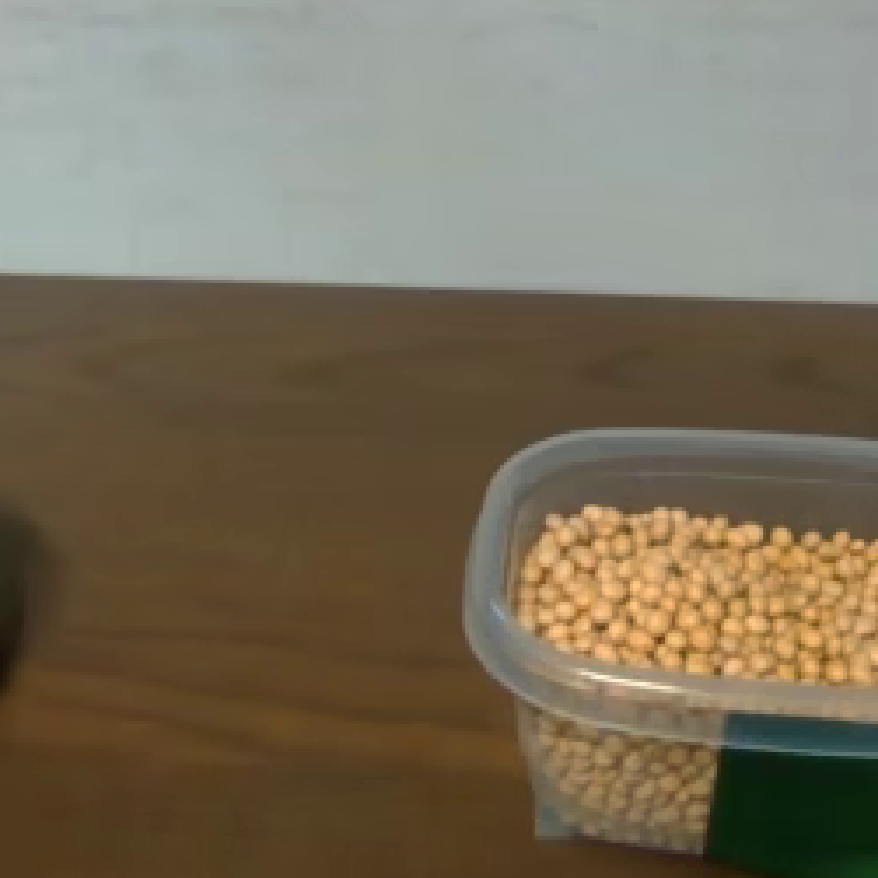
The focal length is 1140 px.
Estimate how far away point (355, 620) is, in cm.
38.8
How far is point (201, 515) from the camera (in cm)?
44.6
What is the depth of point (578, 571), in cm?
31.1
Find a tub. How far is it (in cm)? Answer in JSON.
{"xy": [802, 802], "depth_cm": 26.9}
